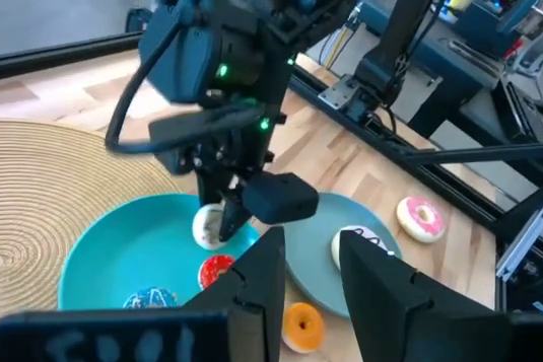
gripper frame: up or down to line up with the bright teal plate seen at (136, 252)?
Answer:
You'd move down.
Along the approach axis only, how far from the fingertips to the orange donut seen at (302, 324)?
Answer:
Looks like 18.1 cm.
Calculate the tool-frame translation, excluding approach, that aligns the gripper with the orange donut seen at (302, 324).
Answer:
It's 0.6 cm right and 20.1 cm down in the gripper's frame.
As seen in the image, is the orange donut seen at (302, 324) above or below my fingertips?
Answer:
The orange donut seen at (302, 324) appears below the fingertips in the image.
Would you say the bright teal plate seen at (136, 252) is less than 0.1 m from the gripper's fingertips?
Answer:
nope
